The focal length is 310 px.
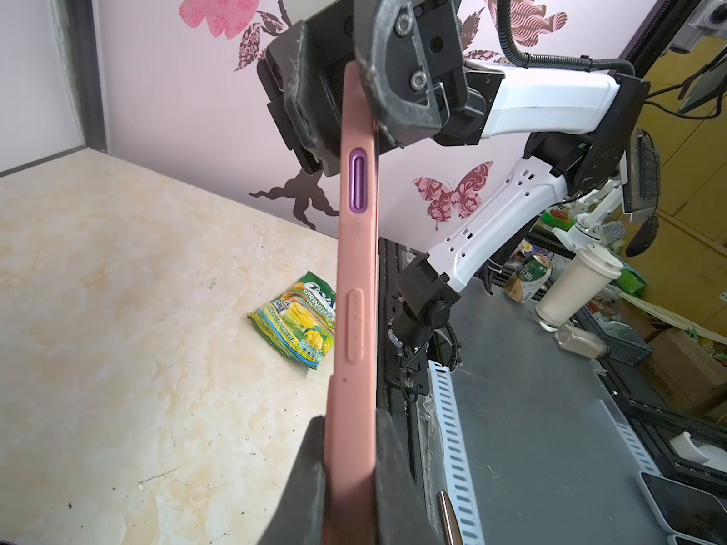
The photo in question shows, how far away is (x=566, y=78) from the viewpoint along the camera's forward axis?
0.299m

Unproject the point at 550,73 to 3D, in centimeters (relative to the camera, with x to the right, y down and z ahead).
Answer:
(17.5, -17.6, 29.2)

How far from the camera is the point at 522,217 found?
0.420 metres

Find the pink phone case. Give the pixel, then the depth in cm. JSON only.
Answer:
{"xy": [355, 282], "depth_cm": 8.1}

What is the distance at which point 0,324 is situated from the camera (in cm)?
32.8

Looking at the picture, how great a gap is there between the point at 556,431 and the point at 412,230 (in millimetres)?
476

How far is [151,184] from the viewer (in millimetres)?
621

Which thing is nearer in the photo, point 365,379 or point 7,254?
point 365,379

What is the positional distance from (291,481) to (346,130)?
0.089 metres

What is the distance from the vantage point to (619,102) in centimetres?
33.3

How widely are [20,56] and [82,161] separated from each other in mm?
183

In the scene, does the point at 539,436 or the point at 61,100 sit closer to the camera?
the point at 539,436

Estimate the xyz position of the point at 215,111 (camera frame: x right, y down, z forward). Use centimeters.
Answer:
(-33.6, -34.1, 65.5)

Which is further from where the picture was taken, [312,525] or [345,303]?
[345,303]

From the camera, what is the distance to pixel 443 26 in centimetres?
14.7

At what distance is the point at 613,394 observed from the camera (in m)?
0.669

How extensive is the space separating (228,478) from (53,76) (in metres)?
0.804

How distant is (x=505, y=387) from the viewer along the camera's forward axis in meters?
0.562
